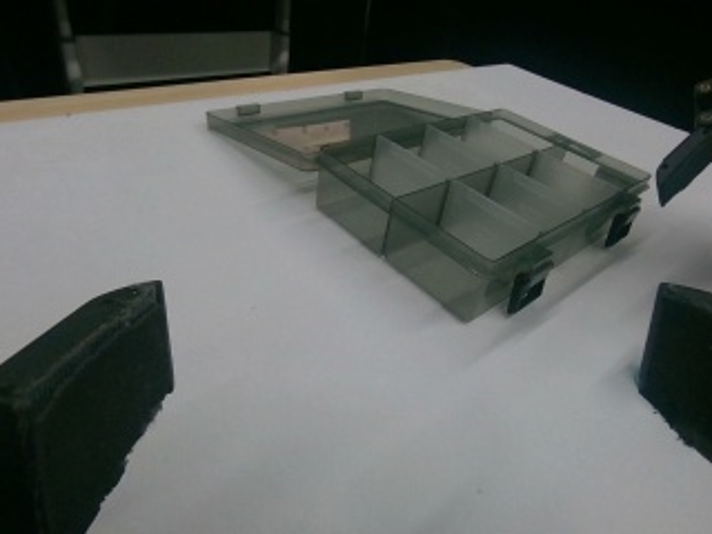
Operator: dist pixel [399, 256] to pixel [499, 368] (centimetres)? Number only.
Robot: 8.1
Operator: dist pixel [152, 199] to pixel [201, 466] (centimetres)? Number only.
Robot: 18.1
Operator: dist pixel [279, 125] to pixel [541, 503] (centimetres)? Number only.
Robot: 33.3
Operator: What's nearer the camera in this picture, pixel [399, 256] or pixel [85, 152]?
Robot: pixel [399, 256]
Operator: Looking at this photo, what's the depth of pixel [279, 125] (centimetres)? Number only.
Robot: 40.2
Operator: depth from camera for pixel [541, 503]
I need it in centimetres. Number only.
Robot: 17.3
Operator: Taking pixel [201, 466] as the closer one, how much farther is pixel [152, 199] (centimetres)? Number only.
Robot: 12.5
